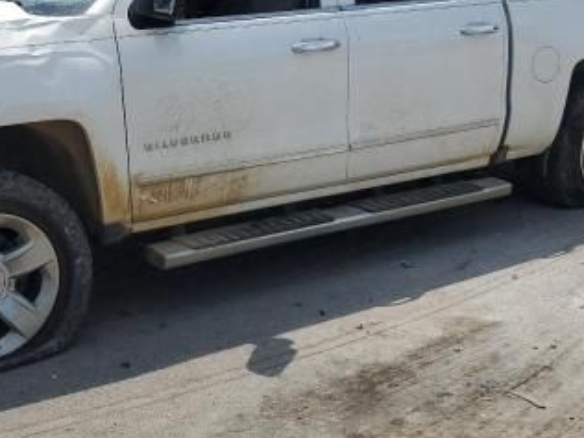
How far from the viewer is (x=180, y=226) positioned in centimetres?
468

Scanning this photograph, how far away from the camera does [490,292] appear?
5009 mm

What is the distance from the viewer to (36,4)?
429 cm

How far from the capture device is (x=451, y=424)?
3685 millimetres

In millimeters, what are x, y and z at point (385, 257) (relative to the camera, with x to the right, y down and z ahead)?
(518, 213, 5512)

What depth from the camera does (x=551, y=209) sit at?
641 centimetres

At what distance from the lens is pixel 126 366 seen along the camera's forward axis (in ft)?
13.5

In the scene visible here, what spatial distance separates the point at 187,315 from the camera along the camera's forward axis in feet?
15.3

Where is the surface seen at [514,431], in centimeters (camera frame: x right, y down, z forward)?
(79, 76, 363)

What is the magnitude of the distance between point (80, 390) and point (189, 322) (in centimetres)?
83

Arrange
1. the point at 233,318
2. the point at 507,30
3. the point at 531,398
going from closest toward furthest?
the point at 531,398 < the point at 233,318 < the point at 507,30

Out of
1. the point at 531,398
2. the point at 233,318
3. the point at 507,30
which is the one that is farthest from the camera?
the point at 507,30

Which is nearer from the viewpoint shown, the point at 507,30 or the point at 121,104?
the point at 121,104

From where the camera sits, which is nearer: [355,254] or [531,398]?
[531,398]

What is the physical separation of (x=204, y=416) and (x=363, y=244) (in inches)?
88.9

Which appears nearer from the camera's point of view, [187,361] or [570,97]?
[187,361]

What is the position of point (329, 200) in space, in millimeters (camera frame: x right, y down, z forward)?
(206, -104, 5356)

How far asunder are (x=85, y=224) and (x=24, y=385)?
0.80 metres

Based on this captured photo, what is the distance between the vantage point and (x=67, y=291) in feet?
13.4

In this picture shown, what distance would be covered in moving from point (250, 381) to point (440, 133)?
2.00m

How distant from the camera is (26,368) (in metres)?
4.02

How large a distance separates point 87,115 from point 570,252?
9.82 ft

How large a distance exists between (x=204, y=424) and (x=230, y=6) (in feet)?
8.62
